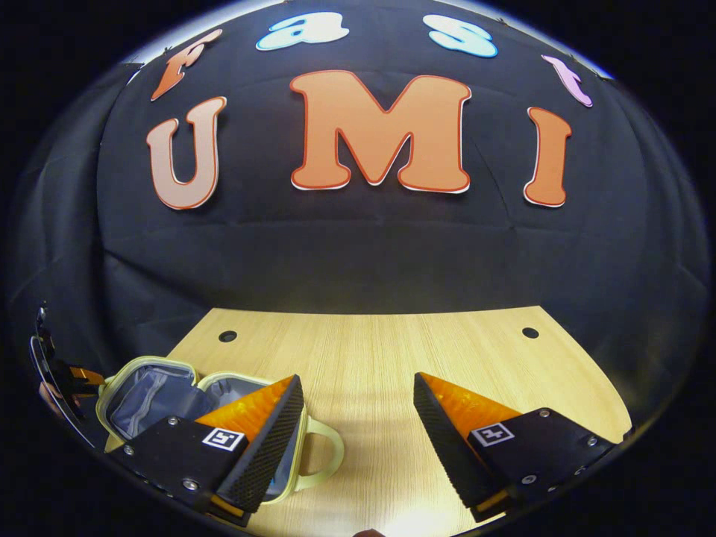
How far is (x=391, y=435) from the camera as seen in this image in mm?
312

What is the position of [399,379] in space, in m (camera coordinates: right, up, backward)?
(0.086, -0.256, -0.440)

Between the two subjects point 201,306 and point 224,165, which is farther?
point 201,306

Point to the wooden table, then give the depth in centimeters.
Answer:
(394, 357), 50.2 centimeters

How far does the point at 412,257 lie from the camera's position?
1.790ft

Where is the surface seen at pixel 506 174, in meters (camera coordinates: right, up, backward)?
(0.328, 0.236, -0.420)

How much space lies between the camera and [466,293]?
0.597 meters

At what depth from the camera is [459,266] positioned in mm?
553

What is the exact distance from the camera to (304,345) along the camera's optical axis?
543 millimetres

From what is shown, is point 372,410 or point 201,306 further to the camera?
point 201,306

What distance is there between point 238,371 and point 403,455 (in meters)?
0.398

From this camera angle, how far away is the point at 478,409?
3.48 inches

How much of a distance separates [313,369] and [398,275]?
1.033 ft

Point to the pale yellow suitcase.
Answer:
(118, 389)

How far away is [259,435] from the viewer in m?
0.072

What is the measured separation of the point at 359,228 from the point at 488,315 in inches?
18.29

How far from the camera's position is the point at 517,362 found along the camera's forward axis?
43.3cm

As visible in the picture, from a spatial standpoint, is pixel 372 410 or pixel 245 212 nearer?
pixel 372 410

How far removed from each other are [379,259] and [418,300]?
6.76 inches
